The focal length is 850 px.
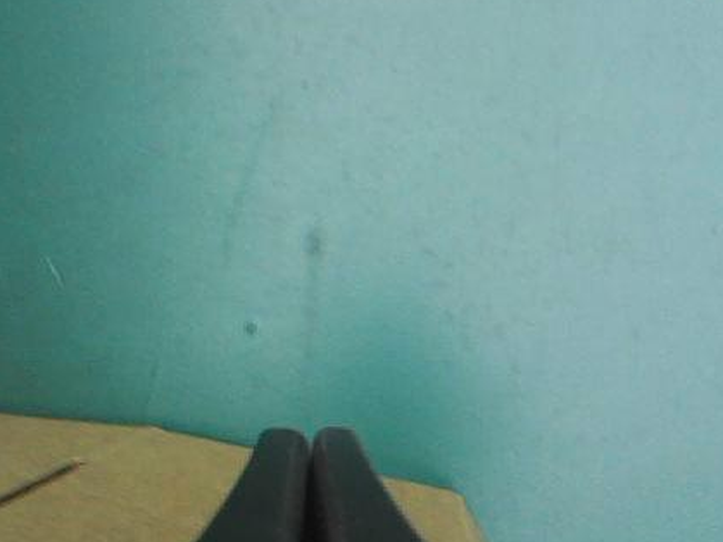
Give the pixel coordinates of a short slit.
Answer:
[23, 489]

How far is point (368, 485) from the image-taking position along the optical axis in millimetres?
102

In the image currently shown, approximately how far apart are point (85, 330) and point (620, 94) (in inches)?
7.99

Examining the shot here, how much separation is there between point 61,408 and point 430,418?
130 millimetres

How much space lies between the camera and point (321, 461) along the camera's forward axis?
106 mm

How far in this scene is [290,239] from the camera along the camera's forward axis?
301 millimetres

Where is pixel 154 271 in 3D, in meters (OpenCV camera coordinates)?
(-0.074, 0.000, 0.300)

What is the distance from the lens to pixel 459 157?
0.983ft

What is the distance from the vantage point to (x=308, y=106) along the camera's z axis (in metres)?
0.30

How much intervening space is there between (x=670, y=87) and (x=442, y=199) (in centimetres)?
8.4

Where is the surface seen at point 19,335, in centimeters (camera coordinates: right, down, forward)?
(-12.3, 2.3, 29.9)

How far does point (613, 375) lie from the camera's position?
0.968ft

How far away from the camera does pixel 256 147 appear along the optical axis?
0.30 meters

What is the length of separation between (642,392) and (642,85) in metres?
0.10

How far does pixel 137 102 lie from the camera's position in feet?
0.99
